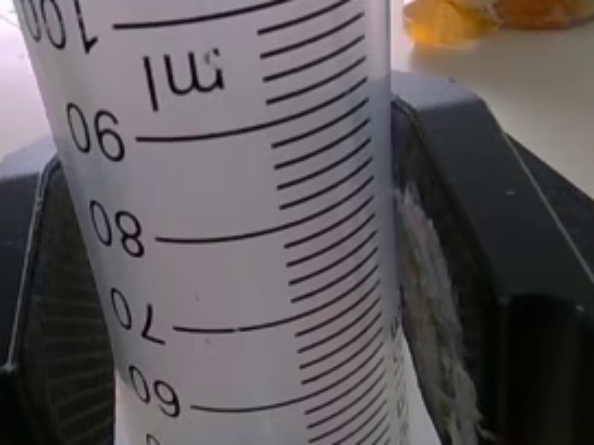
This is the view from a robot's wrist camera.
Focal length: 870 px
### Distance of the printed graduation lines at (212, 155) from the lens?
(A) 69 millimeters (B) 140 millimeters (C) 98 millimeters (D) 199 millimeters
(A)

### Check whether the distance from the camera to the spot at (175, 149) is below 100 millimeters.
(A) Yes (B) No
(A)

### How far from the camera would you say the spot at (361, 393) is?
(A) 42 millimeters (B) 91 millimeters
(B)

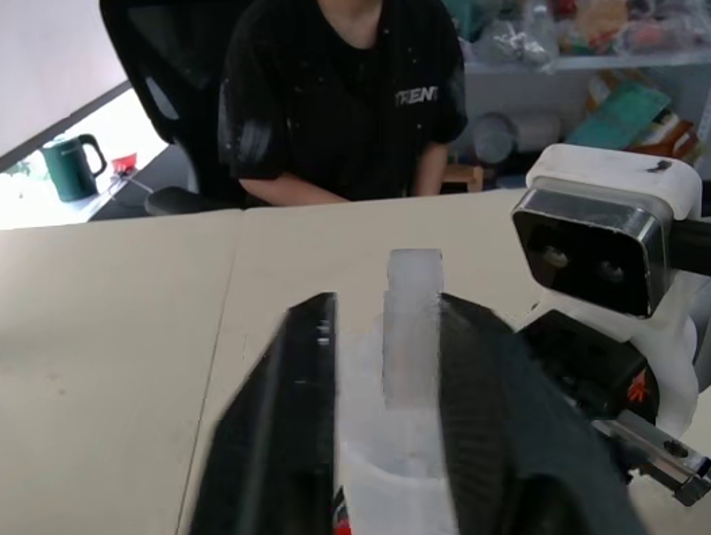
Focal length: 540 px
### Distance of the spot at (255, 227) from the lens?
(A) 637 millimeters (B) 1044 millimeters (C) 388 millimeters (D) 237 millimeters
(A)

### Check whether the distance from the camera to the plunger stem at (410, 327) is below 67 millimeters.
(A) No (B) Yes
(A)

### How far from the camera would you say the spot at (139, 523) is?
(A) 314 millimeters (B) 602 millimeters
(A)

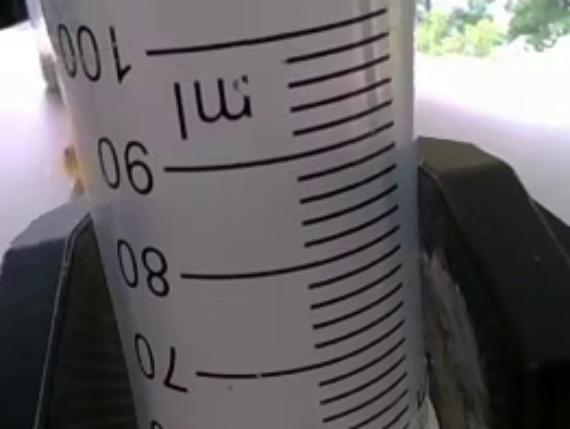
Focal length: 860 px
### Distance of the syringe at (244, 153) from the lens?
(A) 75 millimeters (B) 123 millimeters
(A)

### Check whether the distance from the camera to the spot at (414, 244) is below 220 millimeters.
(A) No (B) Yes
(B)

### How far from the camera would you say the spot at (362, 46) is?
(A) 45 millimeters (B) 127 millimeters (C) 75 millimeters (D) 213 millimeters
(C)

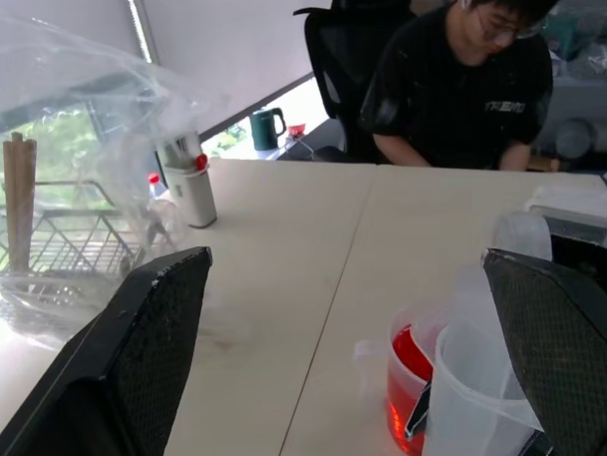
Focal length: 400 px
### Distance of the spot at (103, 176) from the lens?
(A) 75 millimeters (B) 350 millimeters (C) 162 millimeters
(B)

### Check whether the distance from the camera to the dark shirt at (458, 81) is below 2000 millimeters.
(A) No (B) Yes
(B)

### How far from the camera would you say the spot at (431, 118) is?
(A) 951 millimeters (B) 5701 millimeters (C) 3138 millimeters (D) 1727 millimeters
(A)

